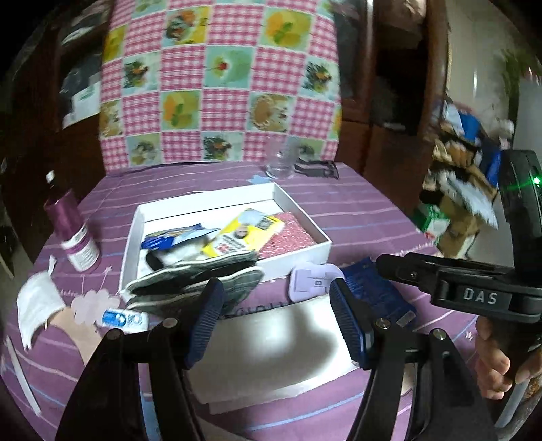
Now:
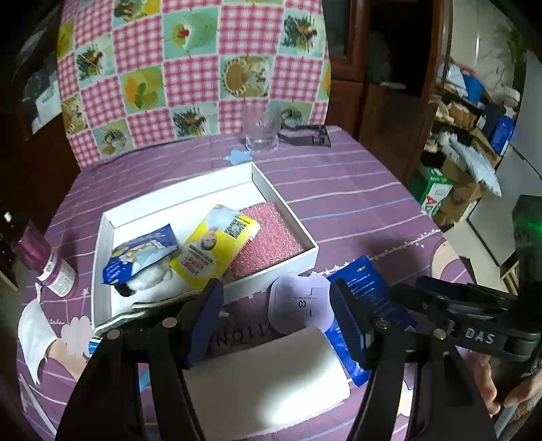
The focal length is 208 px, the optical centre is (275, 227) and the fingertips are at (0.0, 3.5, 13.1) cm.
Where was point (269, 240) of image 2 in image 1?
[290, 236]
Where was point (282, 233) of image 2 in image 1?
[301, 233]
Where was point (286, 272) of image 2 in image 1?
[305, 260]
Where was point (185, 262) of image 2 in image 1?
[219, 246]
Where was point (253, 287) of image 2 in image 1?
[277, 266]
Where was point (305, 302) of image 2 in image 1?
[320, 282]
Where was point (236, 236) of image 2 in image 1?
[265, 229]
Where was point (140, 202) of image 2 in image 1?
[175, 202]
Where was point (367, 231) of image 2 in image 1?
[371, 241]
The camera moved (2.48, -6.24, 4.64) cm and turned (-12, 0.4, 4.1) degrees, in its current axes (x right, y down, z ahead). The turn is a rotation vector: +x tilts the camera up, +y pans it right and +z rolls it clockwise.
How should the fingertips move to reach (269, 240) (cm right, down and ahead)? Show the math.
Same point in image 1: (290, 236)
Lens distortion: small
Corrected for the turn = (290, 236) rotated by (12, -0.4, -4.1) degrees = (288, 191)
Disparity in y = 191 - 240 = -49 px
Pixels from centre = 191 - 227 = -36 px
Depth = (focal length * move down - pixels from centre * move ahead) / disparity = (208 * (-6.24) - (-36) * 4.64) / (-49) = (-1297.92 - (-167.04)) / (-49) = -1130.88 / (-49) = 23.1 cm
Right of the camera = (x - centre x) * depth / focal length = (269 - 275) * 23.1 / 208 = -0.7 cm
Down from the camera = (y - centre y) * depth / focal length = (240 - 227) * 23.1 / 208 = 1.4 cm
From the fingertips = (right, down, depth) - fingertips = (-0.7, 1.4, 23.1) - (0.0, 3.5, 13.1) = (-0.7, -2.1, 10.0) cm
Between the fingers? no
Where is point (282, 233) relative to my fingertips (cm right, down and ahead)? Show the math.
Same point in image 1: (301, 233)
Lens distortion: small
Corrected for the turn = (301, 233) rotated by (12, -0.4, -4.1) degrees = (299, 187)
Disparity in y = 187 - 233 = -46 px
Pixels from centre = 187 - 227 = -40 px
Depth = (focal length * move down - pixels from centre * move ahead) / disparity = (208 * (-6.24) - (-40) * 4.64) / (-46) = (-1297.92 - (-185.6)) / (-46) = -1112.32 / (-46) = 24.2 cm
Right of the camera = (x - centre x) * depth / focal length = (282 - 275) * 24.2 / 208 = 0.8 cm
Down from the camera = (y - centre y) * depth / focal length = (233 - 227) * 24.2 / 208 = 0.7 cm
From the fingertips = (right, down, depth) - fingertips = (0.8, 0.7, 24.2) - (0.0, 3.5, 13.1) = (0.8, -2.8, 11.1) cm
Between the fingers? no
